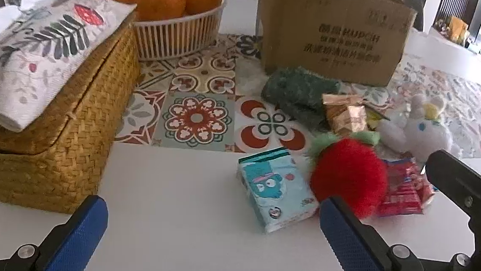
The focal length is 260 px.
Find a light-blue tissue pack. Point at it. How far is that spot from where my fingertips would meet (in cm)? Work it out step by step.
Where the fingertips would meet: pixel (212, 191), depth ≈ 13.1 cm
Light-blue tissue pack: pixel (283, 199), depth ≈ 20.9 cm
Ahead = object depth - fingertip depth = 20.9 - 13.1 = 7.8 cm
Right of the fingertips ≈ 6.0 cm
Down from the fingertips ≈ 3.0 cm
Straight-line distance = √(ahead² + right² + down²) = √(7.8² + 6.0² + 3.0²) = 10.3 cm
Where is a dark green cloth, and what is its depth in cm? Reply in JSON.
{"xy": [294, 89], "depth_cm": 32.1}
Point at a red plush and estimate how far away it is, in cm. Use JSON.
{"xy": [350, 171], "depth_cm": 19.5}
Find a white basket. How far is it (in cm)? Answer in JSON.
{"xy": [161, 39], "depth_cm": 37.3}
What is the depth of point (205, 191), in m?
0.244
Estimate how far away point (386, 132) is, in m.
0.275
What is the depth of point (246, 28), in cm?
50.7
